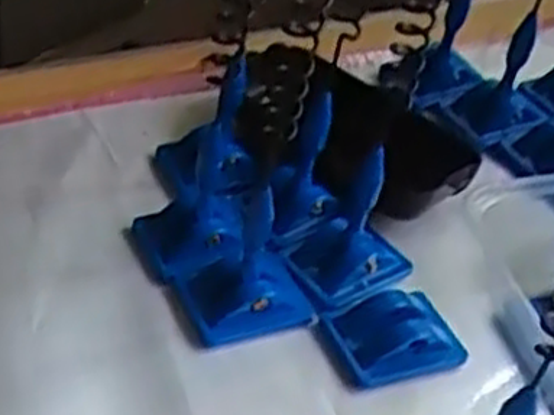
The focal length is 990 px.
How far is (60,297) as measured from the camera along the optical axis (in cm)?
36.9

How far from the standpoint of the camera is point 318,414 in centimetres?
35.7

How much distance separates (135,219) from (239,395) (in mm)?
95

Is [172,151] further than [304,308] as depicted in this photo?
Yes

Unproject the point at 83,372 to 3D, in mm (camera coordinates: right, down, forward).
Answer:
(-68, 59, 346)

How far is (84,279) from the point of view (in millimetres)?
378

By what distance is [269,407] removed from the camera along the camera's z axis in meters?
0.36

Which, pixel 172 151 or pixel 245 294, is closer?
pixel 245 294

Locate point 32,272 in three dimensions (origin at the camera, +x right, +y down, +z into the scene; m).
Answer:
(-0.094, 0.025, 0.376)

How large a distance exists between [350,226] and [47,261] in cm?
12.0

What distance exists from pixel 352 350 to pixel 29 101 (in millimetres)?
196

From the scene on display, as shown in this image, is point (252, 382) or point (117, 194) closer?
point (252, 382)

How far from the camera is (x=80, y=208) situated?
0.41 meters

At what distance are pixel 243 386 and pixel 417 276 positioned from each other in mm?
103

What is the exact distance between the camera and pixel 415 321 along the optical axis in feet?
1.22

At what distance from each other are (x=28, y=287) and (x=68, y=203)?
2.07 inches

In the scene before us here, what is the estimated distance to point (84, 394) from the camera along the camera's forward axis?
0.34m

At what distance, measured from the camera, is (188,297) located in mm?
381

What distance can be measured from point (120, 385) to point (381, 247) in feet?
0.40

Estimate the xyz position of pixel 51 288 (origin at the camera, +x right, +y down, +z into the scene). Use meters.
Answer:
(-0.086, 0.031, 0.371)

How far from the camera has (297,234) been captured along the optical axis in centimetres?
41.5
